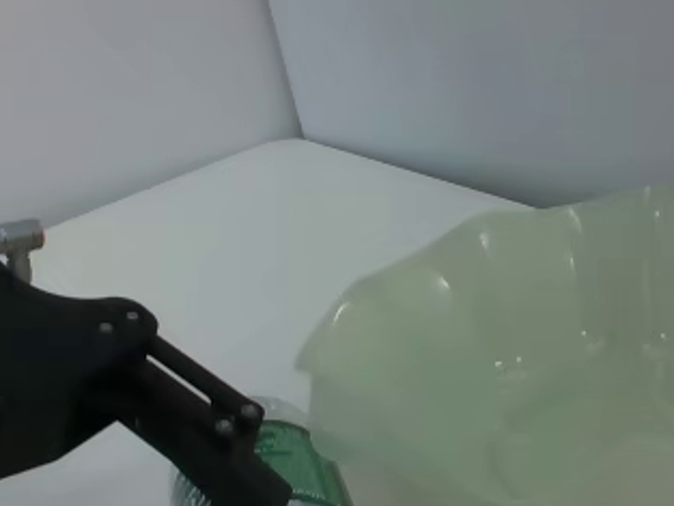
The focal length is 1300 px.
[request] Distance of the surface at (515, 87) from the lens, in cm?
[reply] 71.3 centimeters
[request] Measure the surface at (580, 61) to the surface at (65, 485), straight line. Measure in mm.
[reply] 327 millimeters
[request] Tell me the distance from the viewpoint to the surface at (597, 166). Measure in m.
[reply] 0.685 meters
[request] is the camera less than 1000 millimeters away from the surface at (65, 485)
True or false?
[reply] true
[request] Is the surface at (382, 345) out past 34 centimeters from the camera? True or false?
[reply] true
